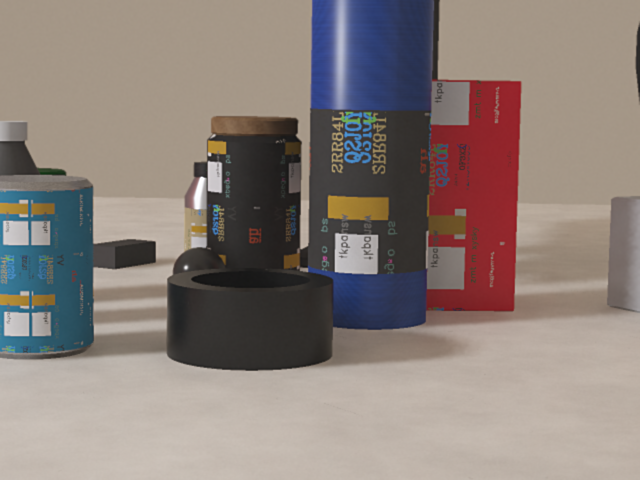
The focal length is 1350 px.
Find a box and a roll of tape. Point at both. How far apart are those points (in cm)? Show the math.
Box: pixel (473, 195), depth ≈ 103.2 cm
Roll of tape: pixel (250, 318), depth ≈ 80.8 cm
Difference in the image plane ≈ 17.9 cm
Depth difference = 103.2 - 80.8 = 22.4 cm
Total distance = sqrt(difference in the image plane^2 + depth difference^2) = sqrt(17.9^2 + 22.4^2) = 28.7 cm
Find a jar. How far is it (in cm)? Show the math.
Pixel: (254, 191)
Edges: (207, 192), (300, 193)
Span in pixels = sqrt((300 - 207)^2 + (193 - 192)^2) = 93 px
Physical span ≈ 7.8 cm
Distance from the camera = focal length * physical span / span in pixels = 1350 * 7.8 / 93 = 113.2 cm
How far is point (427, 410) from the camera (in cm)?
71.9
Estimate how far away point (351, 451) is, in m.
0.64
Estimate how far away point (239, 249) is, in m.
1.12
